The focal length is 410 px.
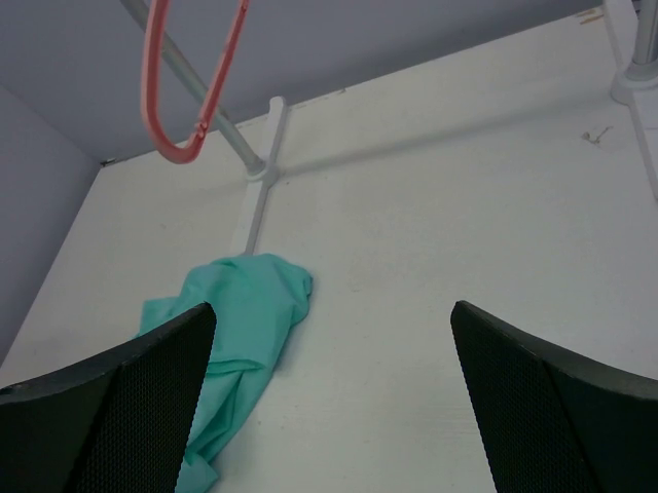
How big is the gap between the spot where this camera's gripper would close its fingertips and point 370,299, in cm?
35.8

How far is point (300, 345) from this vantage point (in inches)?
19.99

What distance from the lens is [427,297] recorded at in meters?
0.474

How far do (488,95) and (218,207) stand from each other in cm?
48.1

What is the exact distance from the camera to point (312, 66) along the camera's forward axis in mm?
768

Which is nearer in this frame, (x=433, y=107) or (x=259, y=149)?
(x=433, y=107)

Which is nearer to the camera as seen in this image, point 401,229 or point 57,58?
point 401,229

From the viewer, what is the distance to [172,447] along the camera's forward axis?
0.364 ft

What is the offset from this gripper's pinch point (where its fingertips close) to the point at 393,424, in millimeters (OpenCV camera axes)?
(59, 160, 266)

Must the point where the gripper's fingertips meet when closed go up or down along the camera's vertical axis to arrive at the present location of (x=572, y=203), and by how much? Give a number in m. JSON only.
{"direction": "up", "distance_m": 0.074}

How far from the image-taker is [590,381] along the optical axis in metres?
0.076

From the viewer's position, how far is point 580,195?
1.518ft

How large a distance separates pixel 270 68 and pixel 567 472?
2.712 feet

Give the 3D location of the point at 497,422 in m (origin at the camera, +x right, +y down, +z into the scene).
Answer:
(0.044, 0.046, 0.110)

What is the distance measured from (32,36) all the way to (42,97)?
6.01 inches

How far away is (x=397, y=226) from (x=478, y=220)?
10.4cm

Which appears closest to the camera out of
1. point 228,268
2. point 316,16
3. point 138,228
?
point 228,268

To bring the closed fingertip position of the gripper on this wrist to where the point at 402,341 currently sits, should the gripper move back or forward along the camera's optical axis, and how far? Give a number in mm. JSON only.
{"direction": "forward", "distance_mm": 309}

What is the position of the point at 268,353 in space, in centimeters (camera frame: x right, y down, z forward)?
(-8.2, 12.1, 48.6)

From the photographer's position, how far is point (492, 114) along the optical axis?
579 mm

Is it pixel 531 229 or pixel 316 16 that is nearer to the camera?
pixel 531 229

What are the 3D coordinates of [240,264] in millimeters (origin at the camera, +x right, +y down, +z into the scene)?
(-133, 16, 554)

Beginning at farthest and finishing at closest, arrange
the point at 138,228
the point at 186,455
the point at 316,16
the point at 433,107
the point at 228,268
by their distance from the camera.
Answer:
1. the point at 138,228
2. the point at 316,16
3. the point at 433,107
4. the point at 228,268
5. the point at 186,455

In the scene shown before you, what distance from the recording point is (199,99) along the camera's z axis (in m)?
0.566

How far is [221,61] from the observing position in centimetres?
47.8

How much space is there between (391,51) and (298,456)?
672 millimetres

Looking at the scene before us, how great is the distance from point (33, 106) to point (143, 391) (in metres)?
1.091
